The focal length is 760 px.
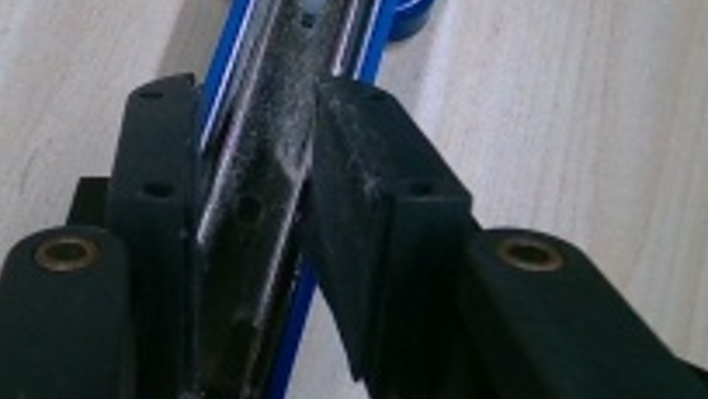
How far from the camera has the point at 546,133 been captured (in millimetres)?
162

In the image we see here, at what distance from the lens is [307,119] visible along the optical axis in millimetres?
101

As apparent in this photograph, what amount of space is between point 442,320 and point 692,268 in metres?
0.098

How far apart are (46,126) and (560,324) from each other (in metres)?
0.103

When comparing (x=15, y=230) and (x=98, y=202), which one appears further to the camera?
(x=15, y=230)

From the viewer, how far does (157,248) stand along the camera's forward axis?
75 millimetres

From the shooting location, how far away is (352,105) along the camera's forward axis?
9.3cm

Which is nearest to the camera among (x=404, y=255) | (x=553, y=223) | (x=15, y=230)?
(x=404, y=255)

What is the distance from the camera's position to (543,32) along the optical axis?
0.168m

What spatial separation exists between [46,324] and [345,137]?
40 mm

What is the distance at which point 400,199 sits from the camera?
0.076 metres

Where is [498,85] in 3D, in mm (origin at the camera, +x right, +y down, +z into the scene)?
(29, -24, 162)

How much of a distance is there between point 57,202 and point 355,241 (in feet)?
0.244

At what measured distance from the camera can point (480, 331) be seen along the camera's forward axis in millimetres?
75

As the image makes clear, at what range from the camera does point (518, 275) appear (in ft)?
0.248

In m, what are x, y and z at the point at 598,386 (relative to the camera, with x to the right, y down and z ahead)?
(0.018, 0.014, 0.064)

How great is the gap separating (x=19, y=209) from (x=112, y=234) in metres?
0.069

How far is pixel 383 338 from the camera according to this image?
82 millimetres

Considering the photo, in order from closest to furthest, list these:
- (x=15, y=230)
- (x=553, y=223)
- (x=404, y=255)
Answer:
(x=404, y=255) < (x=15, y=230) < (x=553, y=223)

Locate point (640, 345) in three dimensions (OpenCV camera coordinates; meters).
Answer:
(0.023, 0.012, 0.069)

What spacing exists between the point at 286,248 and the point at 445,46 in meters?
0.081

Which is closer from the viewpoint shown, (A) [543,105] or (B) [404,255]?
(B) [404,255]

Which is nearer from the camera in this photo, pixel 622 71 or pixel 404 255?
pixel 404 255
